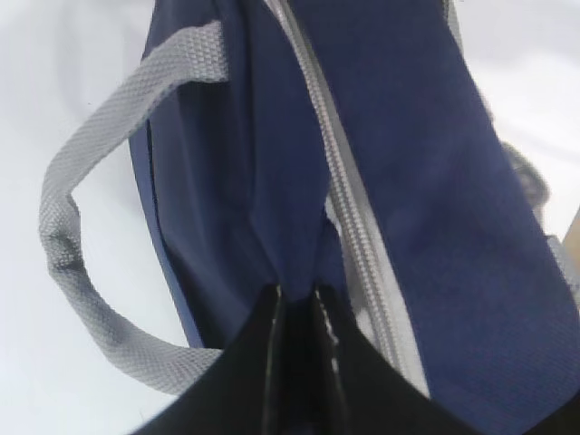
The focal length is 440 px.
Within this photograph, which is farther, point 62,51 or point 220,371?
point 62,51

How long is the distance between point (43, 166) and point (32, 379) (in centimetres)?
14.7

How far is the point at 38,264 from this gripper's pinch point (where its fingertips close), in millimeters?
264

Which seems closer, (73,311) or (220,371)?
(220,371)

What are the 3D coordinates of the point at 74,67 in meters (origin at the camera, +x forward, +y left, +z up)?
(0.340, 0.163, 0.102)

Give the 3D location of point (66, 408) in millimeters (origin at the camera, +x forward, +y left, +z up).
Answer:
(303, 150, -138)

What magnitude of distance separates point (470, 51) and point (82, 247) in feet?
1.13

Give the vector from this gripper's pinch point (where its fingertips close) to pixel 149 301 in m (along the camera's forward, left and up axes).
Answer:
(0.199, 0.102, -0.039)

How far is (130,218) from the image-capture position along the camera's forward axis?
326mm

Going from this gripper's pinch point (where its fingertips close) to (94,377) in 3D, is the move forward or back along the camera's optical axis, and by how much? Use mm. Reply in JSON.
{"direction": "forward", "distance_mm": 187}

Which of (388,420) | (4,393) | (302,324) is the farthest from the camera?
(4,393)

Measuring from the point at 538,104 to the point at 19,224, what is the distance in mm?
417

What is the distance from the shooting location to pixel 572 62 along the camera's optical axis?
1.279 ft

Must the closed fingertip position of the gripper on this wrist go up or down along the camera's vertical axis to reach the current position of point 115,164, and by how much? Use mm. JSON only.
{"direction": "up", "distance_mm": 60}

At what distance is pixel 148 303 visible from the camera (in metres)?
0.32

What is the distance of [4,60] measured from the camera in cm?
33.5

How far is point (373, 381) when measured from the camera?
0.07 m

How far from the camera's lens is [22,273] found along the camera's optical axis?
0.31 meters

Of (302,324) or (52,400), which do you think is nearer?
(302,324)

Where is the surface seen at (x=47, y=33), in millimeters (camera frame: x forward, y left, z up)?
(342, 184, 129)

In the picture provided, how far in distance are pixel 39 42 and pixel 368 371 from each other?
364 mm

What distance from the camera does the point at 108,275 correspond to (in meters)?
0.32

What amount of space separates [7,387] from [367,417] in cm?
32.4

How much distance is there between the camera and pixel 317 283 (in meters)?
0.11

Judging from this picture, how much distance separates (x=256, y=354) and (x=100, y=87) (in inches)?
12.33

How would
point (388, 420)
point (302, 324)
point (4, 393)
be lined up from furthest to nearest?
point (4, 393)
point (302, 324)
point (388, 420)

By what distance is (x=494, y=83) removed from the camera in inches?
14.86
